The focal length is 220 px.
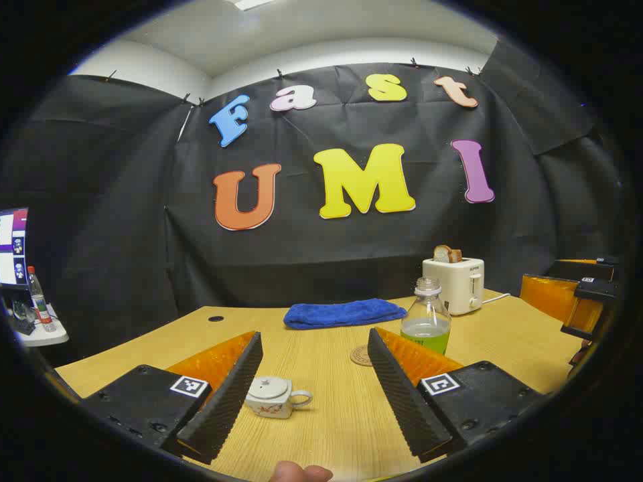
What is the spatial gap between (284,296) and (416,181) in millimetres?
674

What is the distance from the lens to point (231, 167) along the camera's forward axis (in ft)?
2.756

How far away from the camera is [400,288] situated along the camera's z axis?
0.698m

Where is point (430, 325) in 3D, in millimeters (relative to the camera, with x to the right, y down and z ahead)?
(108, 93, 177)

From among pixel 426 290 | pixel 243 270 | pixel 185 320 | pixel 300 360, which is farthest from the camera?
pixel 243 270

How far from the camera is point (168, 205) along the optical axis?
817 millimetres

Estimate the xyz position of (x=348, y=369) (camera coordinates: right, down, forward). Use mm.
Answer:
(50, 257, 311)

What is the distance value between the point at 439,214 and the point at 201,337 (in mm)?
865

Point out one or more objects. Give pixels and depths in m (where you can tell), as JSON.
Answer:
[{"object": "folded blue towel", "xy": [344, 312], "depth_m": 0.572}, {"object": "monitor", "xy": [11, 246]}, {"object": "white toaster", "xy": [455, 284], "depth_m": 0.456}, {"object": "small white teapot", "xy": [273, 396], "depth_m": 0.175}, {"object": "wooden table", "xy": [327, 428]}, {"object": "round coaster", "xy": [362, 355], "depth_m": 0.351}]

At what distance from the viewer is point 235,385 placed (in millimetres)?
76

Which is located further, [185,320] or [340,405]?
[185,320]

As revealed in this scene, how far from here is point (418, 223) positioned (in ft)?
2.270

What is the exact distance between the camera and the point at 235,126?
0.862m

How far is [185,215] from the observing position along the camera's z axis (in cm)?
81.2

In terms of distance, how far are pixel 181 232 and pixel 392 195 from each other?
892 millimetres

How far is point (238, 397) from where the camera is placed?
0.075 meters

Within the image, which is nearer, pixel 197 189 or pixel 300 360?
pixel 300 360

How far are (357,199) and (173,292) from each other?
901mm
